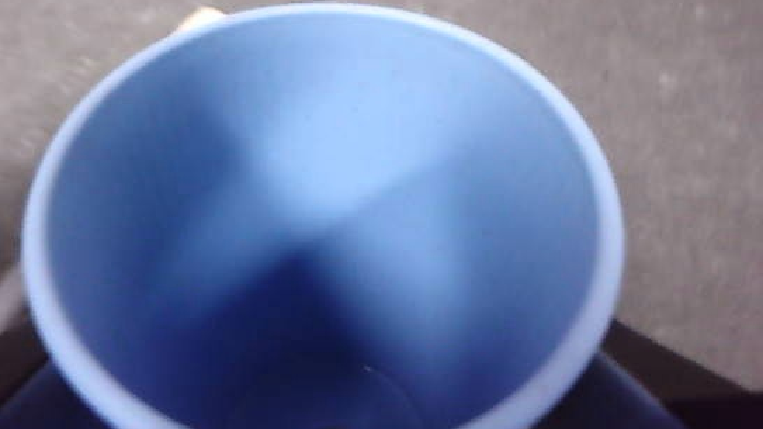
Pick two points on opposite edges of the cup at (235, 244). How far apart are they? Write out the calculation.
True size ≈ 7.1 cm
Edge pixels: (21, 244), (623, 244)
Size in pixels = 623 − 21 = 602 px
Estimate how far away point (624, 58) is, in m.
0.44
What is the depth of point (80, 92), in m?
0.45
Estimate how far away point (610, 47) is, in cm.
44.6
